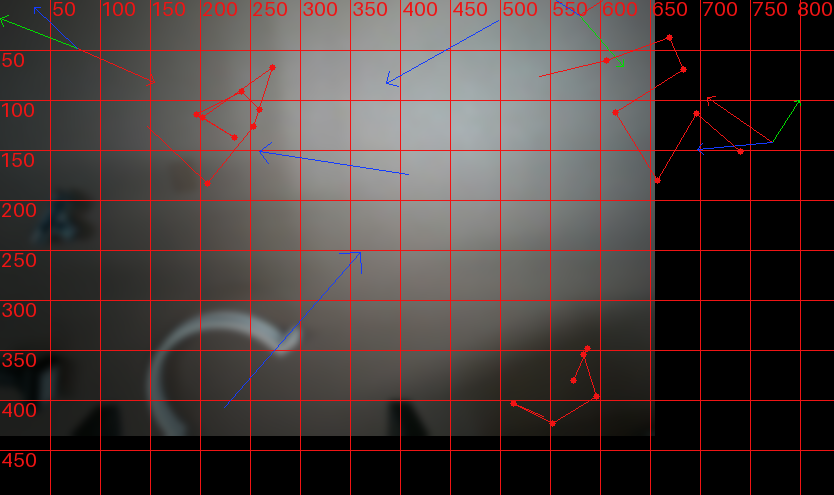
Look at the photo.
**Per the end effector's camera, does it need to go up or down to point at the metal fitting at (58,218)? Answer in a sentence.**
The gripper should go up.

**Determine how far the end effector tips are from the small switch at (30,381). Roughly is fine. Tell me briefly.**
Roughly 39 cm.

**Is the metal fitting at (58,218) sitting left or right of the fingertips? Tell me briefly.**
Confirmed: left.

